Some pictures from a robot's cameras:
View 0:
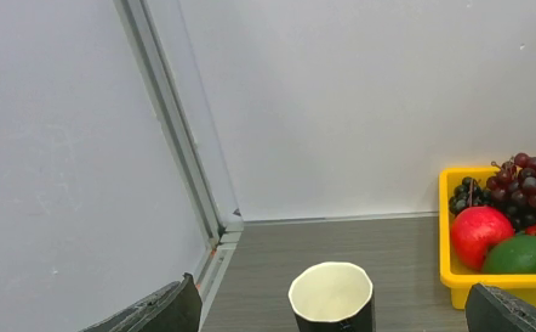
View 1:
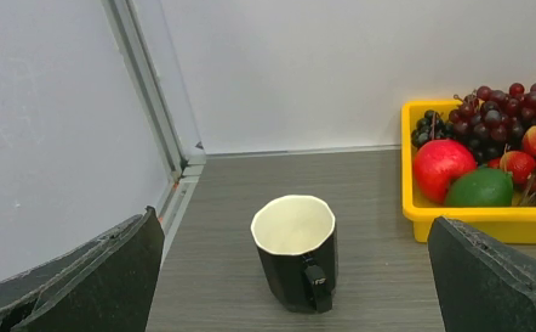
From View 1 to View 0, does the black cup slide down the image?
yes

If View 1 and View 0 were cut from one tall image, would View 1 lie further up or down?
down

